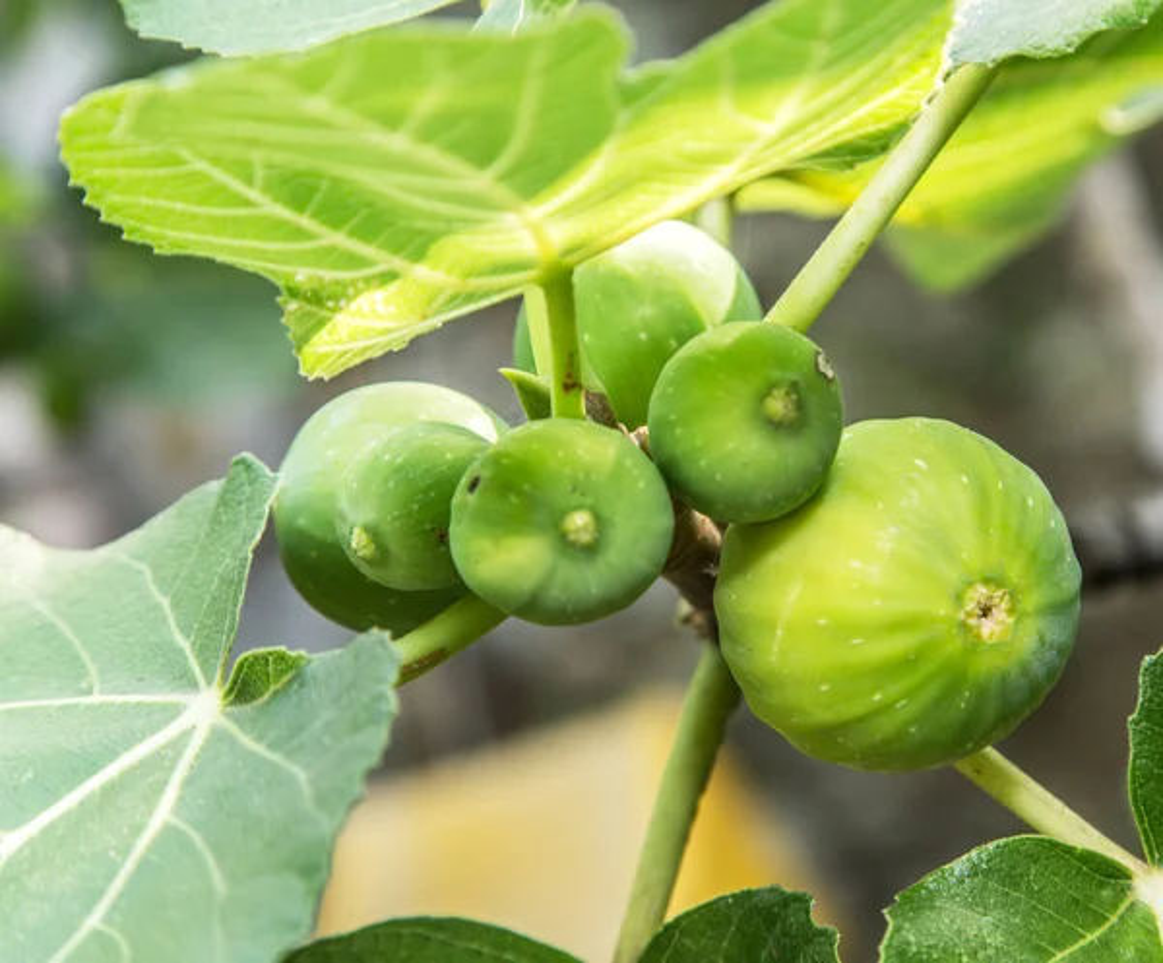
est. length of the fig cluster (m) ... 0.097
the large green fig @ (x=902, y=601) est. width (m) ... 0.045
